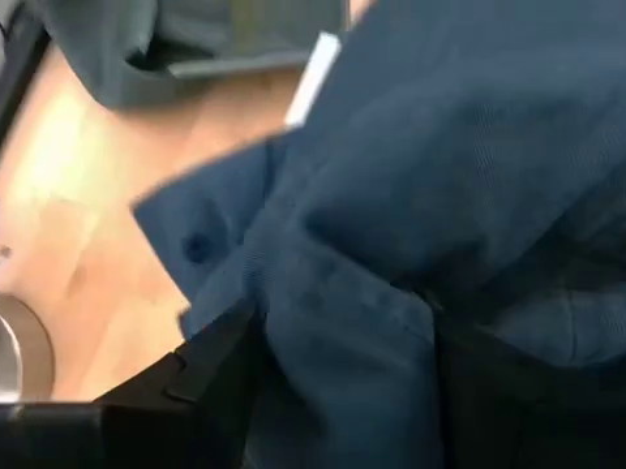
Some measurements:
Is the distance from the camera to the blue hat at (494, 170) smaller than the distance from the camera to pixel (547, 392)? no
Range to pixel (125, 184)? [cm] 34.4cm
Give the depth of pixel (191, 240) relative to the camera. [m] 0.123m
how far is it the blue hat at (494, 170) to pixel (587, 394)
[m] 0.050m
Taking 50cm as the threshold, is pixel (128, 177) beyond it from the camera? no
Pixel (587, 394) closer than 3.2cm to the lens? no
